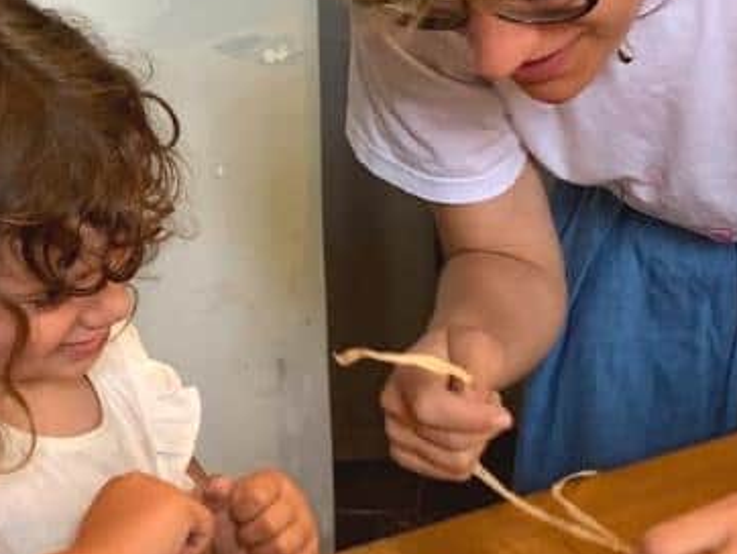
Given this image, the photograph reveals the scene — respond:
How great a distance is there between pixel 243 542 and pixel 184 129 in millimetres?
896

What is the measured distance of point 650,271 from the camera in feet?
4.75

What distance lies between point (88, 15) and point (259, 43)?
0.21 m

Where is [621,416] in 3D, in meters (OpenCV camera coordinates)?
(0.21, 0.12, 1.49)

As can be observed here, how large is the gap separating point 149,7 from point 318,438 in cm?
59

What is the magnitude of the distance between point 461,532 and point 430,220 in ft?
5.06

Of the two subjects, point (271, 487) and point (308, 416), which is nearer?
point (271, 487)

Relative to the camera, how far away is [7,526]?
119cm

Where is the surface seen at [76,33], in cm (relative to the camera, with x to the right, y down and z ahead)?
(-20, -16, 120)

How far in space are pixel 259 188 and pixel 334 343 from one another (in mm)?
695

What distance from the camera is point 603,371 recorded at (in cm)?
148

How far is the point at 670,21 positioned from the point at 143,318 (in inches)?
35.8

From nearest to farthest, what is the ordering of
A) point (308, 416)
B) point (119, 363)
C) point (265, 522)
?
1. point (265, 522)
2. point (119, 363)
3. point (308, 416)

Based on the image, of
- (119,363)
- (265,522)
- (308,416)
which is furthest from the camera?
(308,416)

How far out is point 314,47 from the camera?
2.02 metres

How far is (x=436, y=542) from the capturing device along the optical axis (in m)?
1.14

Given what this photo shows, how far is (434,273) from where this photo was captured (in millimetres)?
2729

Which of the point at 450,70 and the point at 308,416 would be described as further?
the point at 308,416

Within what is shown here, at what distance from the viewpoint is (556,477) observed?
151cm

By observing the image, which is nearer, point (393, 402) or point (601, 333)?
point (393, 402)

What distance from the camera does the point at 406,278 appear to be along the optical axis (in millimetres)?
2718

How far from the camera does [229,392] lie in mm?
2085

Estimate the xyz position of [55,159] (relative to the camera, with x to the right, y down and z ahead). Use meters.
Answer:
(-0.19, -0.07, 1.11)
